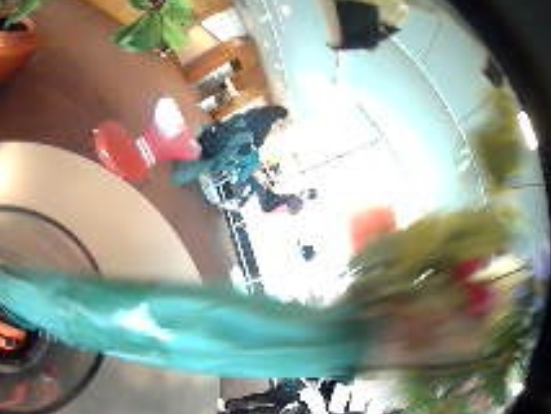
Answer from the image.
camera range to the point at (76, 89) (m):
1.03
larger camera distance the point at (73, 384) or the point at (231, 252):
point at (231, 252)
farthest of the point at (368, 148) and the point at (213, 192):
point at (368, 148)
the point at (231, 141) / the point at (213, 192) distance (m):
1.10
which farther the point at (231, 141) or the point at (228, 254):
point at (228, 254)
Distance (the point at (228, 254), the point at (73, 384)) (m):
2.83
